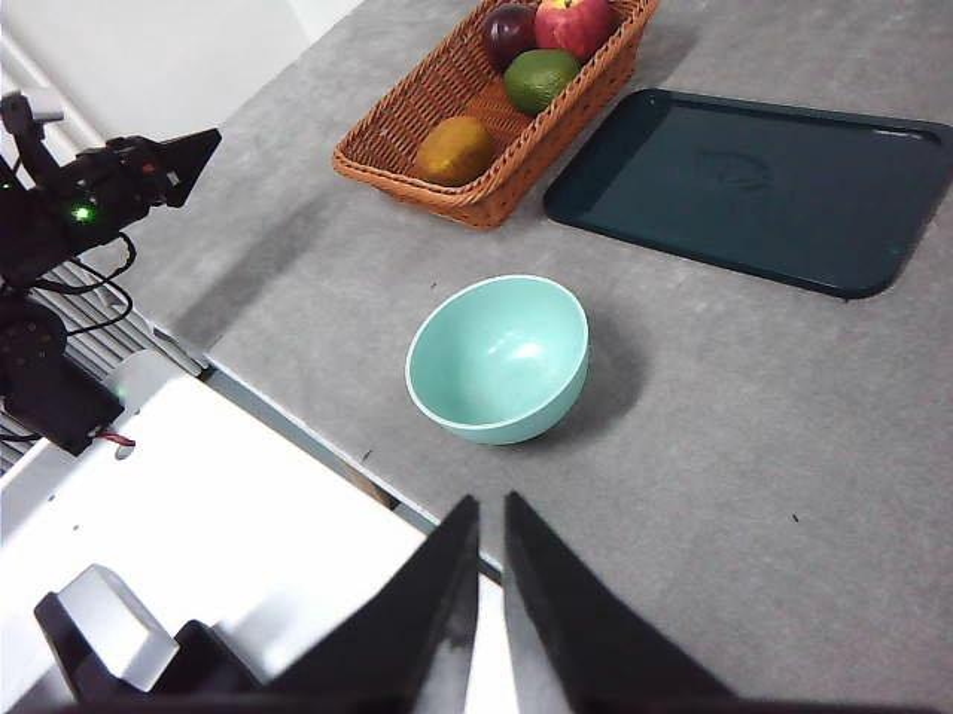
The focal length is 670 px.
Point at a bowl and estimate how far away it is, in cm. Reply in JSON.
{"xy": [499, 359], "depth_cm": 46.1}
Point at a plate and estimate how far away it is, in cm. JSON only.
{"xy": [745, 186], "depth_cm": 49.6}
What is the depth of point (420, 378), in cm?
42.1
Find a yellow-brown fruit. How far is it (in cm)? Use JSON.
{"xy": [454, 149], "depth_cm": 56.7}
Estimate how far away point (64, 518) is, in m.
0.527
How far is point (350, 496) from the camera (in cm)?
45.5
